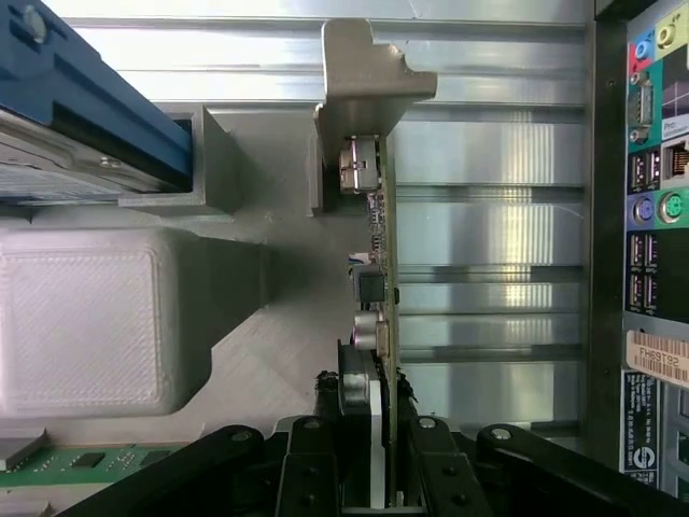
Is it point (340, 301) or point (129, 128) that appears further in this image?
point (340, 301)

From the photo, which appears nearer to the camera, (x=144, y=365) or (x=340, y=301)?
(x=144, y=365)

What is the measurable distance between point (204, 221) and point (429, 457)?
149mm

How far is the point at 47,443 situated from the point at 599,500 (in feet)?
0.74

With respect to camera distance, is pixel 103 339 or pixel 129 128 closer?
pixel 103 339

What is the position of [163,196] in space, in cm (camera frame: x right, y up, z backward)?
(-6.8, 2.5, -16.0)

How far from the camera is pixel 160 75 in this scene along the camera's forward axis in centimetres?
20.3

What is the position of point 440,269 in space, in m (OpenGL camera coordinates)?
(0.048, -0.003, -0.209)

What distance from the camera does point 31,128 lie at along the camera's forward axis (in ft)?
0.28

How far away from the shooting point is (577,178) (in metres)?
0.21

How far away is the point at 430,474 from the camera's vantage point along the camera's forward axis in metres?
0.09

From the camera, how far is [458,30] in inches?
8.08

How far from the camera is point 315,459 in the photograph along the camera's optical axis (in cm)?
9.0

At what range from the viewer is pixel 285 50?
0.669 ft

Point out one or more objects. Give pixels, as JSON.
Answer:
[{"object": "gpu", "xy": [380, 248]}]

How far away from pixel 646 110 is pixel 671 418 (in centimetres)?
13.8

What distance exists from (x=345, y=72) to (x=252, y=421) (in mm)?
167

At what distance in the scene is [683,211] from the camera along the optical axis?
0.16 metres
